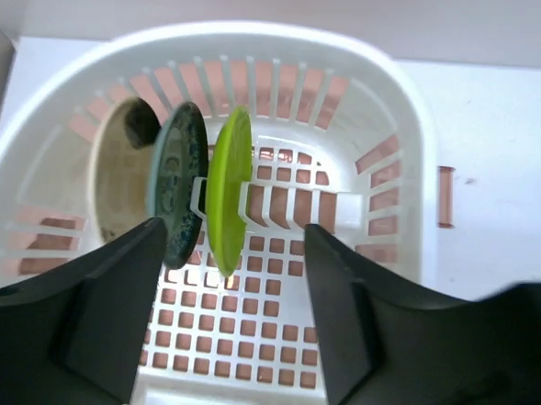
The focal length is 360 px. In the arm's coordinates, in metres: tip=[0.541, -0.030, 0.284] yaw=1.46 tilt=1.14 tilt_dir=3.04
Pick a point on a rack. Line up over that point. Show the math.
Rack: at (256, 37)
Where the gripper would land: (248, 262)
Gap right in the image ~ 0.010 m
Gap up in the image ~ 0.159 m
Image right, in the arm's axes = (cos(yaw), sin(yaw)) = (cos(1.46), sin(1.46)) = (0.111, 0.994)
Image up, in the arm's axes = (-sin(yaw), cos(yaw)) = (-0.994, 0.111)
Move = gap right * image right + gap up * image up = 0.010 * (0.111, 0.994) + 0.159 * (-0.994, 0.111) = (-0.157, 0.028) m
Target = tip + move = (0.541, -0.030) + (-0.157, 0.028) = (0.384, -0.002) m
Distance to move = sqrt((-0.157)**2 + 0.028**2) = 0.159 m
Lined up to begin with (within 0.02 m)? 0.159 >= 0.02, so no
